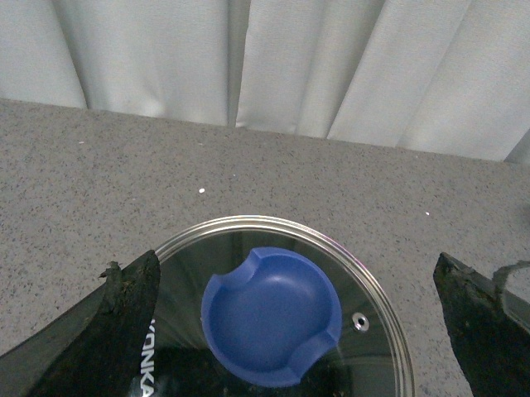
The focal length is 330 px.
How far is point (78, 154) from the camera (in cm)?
37.0
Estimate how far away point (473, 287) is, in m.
0.084
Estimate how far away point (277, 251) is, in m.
0.153
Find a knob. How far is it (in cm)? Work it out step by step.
Location: (272, 314)
Endpoints: (222, 362), (317, 267)
Apparent size = √((317 − 222)² + (362 − 267)²) = 134 px
Actual size ≈ 5.7 cm
Distance = focal length × actual size / apparent size = 330 × 5.7 / 134 = 14.0 cm
